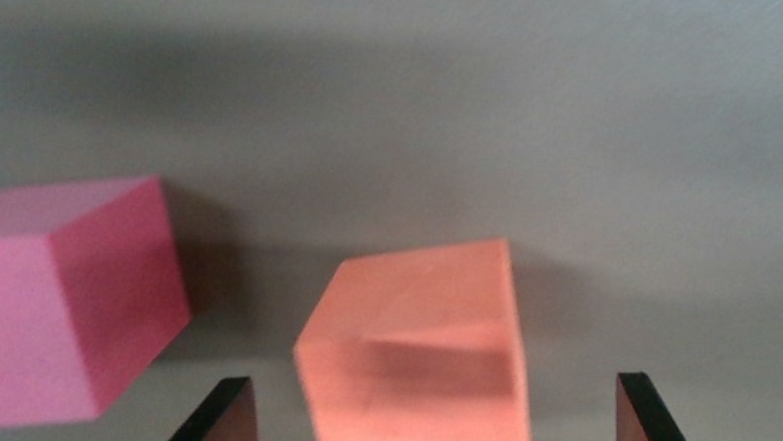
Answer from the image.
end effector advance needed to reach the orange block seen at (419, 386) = 0.006 m
